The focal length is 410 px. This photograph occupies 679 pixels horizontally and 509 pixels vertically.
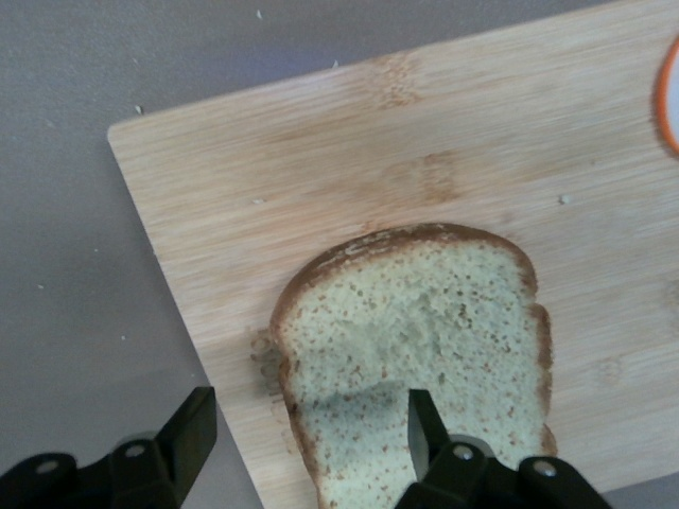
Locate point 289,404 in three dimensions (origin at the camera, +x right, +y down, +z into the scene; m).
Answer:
(-0.022, 0.060, 0.167)

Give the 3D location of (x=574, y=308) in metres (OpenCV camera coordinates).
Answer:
(0.102, 0.023, 0.179)

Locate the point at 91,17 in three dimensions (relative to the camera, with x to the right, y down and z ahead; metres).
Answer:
(-0.084, -0.080, 0.136)

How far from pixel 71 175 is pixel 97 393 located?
0.098 meters

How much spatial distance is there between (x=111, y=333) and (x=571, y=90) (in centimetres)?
20.6

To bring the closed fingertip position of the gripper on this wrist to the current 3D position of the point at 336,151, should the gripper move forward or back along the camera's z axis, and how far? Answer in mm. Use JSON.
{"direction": "back", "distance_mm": 18}

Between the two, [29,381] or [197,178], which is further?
[29,381]

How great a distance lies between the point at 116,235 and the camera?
16.1 cm

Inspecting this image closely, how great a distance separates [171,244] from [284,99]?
6.7 cm

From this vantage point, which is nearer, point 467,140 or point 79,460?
point 467,140

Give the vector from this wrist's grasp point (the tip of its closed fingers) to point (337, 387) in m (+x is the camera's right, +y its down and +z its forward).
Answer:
(0.009, -0.007, 0.000)

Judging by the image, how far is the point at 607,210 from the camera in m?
0.165

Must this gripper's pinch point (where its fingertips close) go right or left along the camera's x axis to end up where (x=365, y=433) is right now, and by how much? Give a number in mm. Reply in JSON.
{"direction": "right", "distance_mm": 21}

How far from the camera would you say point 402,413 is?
17.0 cm

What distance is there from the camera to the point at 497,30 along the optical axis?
0.459ft

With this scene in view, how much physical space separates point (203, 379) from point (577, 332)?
6.74 inches

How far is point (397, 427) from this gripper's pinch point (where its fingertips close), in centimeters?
3.7

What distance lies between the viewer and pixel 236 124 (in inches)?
5.49

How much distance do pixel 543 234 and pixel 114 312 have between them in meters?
0.180

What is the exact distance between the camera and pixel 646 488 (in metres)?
0.237

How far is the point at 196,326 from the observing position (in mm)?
163

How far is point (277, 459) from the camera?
0.190 metres

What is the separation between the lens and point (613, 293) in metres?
0.179

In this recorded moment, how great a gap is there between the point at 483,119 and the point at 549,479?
0.115m

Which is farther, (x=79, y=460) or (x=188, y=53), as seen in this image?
(x=79, y=460)
